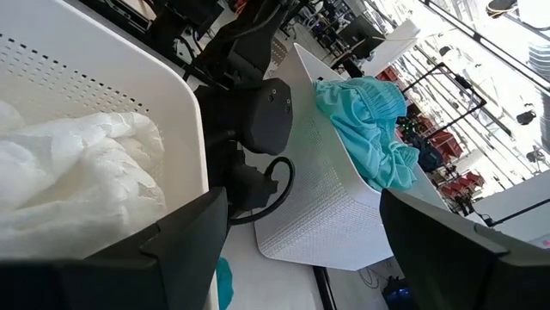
**How far is point x=200, y=27 from where the picture was taken?**
542 mm

**How far is point x=253, y=268 from where the picture was taken?**
418 mm

**How far is point x=257, y=278 from where the picture was taken?**
411 mm

**How far is point x=295, y=289 from where the picture was taken?**
460 mm

**How far is point x=209, y=96 from where the picture was taken?**
330 mm

**How far is point x=223, y=133 from where the picture was taken?**
291 mm

**how far away is point x=347, y=201 from the camera in this shot**
337 mm

